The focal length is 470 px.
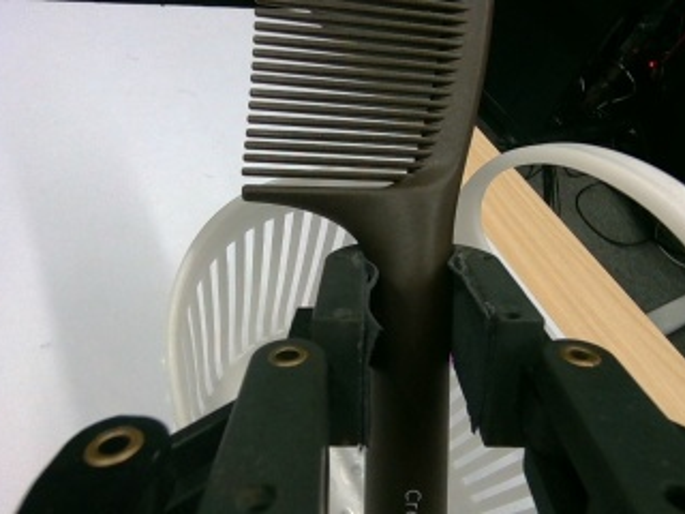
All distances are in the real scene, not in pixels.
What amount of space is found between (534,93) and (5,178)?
1407mm

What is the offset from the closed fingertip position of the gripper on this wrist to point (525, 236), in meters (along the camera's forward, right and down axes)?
(0.194, 0.108, -0.020)

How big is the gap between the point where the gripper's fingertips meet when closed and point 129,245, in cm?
15.6

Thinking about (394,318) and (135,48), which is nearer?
(394,318)

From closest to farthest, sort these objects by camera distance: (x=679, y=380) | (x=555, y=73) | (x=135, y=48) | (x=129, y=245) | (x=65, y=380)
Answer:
(x=65, y=380), (x=129, y=245), (x=679, y=380), (x=135, y=48), (x=555, y=73)

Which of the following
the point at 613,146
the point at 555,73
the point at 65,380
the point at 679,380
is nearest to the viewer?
the point at 65,380

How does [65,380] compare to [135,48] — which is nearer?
[65,380]

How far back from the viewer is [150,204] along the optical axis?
0.236 metres

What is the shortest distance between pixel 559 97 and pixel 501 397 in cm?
144.7

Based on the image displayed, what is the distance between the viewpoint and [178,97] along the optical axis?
29.0 cm

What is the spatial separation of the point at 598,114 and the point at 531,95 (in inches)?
12.92

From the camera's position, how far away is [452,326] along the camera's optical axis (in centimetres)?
9.3

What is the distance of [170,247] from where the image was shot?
223 mm

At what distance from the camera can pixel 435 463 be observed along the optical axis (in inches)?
3.50

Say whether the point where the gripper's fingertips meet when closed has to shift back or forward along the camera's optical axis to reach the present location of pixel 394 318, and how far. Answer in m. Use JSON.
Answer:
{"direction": "back", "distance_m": 0.020}

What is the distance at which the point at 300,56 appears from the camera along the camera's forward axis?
0.089 m

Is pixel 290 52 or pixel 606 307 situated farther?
pixel 606 307

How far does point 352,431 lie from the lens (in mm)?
75

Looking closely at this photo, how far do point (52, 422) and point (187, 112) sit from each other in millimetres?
186

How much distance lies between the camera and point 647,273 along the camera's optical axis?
128.1 centimetres

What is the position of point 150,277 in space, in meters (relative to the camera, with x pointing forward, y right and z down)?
(0.212, -0.085, 0.009)

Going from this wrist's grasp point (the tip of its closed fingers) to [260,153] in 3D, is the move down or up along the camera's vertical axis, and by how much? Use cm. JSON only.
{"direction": "up", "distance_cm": 2.7}

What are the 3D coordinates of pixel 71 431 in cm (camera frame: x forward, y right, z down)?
(16.7, -9.4, 6.1)

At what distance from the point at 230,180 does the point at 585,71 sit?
1.413m

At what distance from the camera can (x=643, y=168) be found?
3.56 inches

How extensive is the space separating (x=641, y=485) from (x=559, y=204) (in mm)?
1483

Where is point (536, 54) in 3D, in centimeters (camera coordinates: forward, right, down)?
(129.9, 55.7, -58.1)
